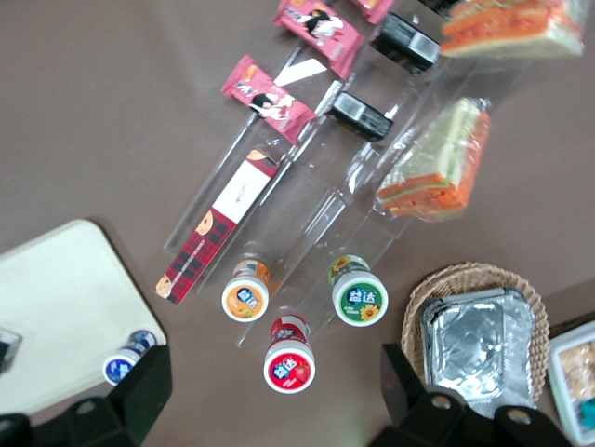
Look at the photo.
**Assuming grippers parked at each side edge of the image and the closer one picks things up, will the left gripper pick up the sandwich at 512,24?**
No

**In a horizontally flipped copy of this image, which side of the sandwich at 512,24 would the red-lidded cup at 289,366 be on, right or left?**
Right

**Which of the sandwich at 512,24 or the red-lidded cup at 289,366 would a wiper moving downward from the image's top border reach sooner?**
The sandwich

